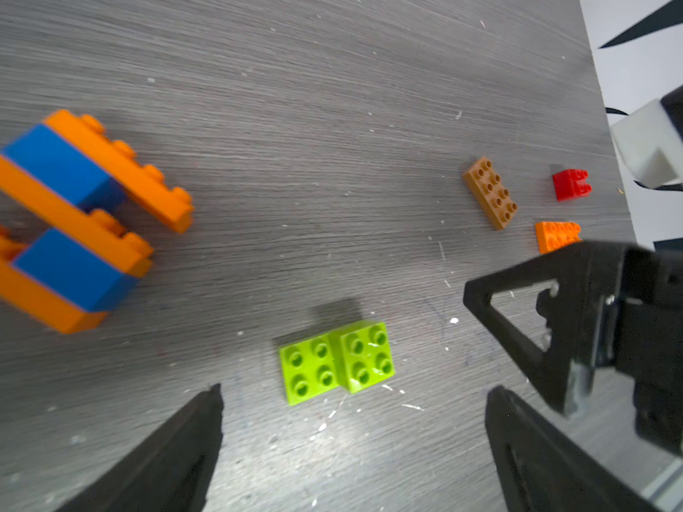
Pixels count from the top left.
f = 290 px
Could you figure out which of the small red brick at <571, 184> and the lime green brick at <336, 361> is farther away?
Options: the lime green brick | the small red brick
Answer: the small red brick
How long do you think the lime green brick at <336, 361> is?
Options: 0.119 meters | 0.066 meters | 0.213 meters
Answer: 0.066 meters
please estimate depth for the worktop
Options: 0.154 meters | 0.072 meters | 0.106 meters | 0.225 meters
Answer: 0.225 meters
